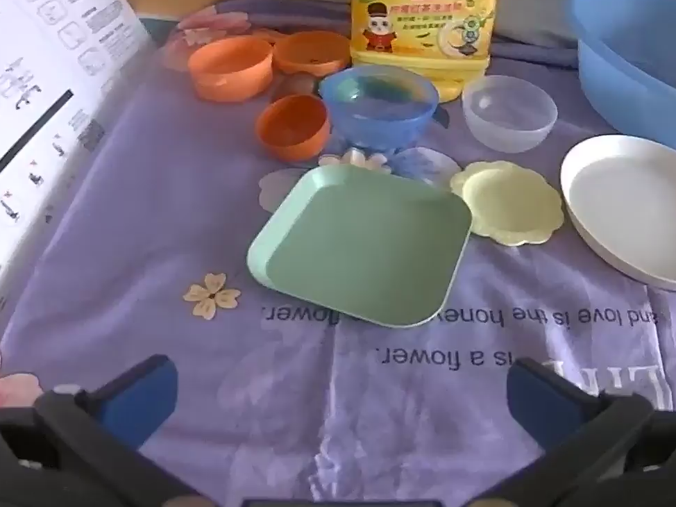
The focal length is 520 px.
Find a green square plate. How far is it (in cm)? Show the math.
Location: (359, 242)
Edge pixels: (274, 213), (455, 270)
Size in the image = √((455 - 274)² + (270 - 213)²) = 190 px
Real size ≈ 14.3 cm
Distance from the camera = focal length · real size / size in the image = 520 · 14.3 / 190 = 39.1 cm
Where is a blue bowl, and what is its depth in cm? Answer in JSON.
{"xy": [645, 95], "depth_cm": 41.5}
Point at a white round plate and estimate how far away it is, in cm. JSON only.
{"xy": [652, 211], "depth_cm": 40.8}
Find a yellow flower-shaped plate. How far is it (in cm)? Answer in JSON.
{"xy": [513, 205], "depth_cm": 41.2}
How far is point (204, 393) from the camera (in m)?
0.305
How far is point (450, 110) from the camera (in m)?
0.513
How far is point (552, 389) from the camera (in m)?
0.111
